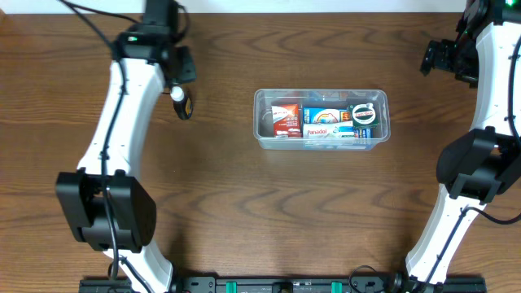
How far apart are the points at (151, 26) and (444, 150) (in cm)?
51.3
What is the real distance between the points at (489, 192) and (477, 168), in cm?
5.7
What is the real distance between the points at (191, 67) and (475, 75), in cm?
55.5
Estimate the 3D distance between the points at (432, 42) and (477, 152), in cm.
35.3
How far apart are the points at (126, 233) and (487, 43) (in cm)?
59.1
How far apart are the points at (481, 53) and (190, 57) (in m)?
0.506
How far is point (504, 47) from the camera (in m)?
0.546
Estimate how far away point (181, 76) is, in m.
0.727
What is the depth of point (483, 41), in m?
0.576
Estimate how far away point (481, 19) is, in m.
0.589
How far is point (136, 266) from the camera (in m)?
0.569
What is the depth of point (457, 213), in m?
0.596
